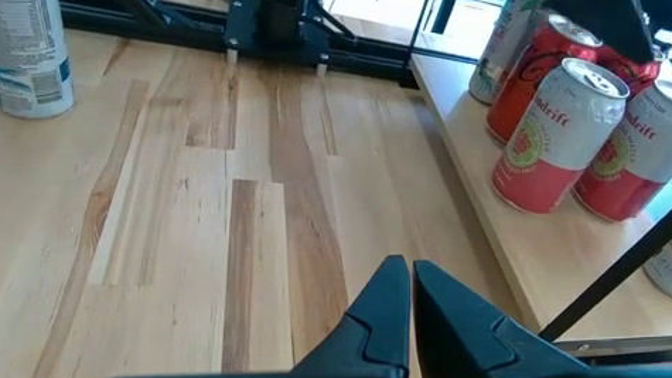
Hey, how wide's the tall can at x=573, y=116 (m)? About 0.062 m
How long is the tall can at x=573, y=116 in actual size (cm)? About 12.9 cm
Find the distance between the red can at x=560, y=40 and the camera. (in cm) About 40.5 cm
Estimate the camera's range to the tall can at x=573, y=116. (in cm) About 34.7 cm
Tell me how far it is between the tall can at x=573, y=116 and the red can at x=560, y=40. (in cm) About 9.7 cm
